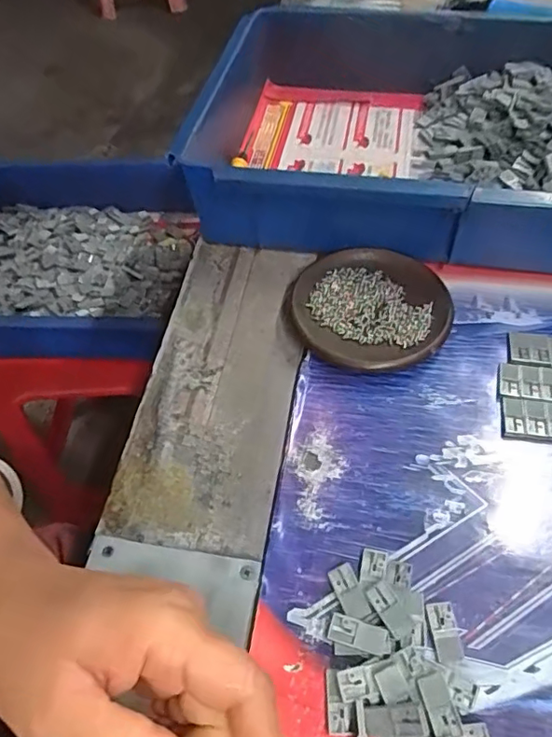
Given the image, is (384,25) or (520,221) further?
(384,25)

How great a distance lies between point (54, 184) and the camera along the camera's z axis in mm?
790

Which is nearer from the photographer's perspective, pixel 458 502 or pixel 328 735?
pixel 328 735

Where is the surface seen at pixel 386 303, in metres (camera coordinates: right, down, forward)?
(0.081, -0.047, 0.397)

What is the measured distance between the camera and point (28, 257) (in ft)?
2.27

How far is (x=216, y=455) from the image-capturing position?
339 millimetres

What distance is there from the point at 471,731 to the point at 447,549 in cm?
8.7

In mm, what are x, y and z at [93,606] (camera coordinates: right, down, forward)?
(-63, 83, 185)

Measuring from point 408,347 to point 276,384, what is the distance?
9.4 cm

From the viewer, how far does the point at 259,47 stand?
0.65 meters

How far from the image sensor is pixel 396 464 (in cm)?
32.5

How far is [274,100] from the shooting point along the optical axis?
1.920 feet

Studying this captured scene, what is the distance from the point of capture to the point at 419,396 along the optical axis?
0.35 metres

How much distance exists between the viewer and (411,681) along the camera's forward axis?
9.58 inches

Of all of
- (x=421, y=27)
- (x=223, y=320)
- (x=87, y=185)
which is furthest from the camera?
(x=87, y=185)

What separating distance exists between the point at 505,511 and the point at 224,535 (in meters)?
0.16

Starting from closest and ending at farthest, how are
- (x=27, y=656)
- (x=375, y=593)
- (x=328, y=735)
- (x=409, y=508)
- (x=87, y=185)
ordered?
(x=27, y=656)
(x=328, y=735)
(x=375, y=593)
(x=409, y=508)
(x=87, y=185)

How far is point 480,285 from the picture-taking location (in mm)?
413

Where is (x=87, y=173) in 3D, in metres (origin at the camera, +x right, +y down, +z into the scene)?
(-0.258, -0.264, 0.779)

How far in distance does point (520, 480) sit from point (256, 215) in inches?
9.95

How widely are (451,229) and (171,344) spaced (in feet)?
0.71

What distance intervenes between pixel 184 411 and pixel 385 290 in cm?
17.2
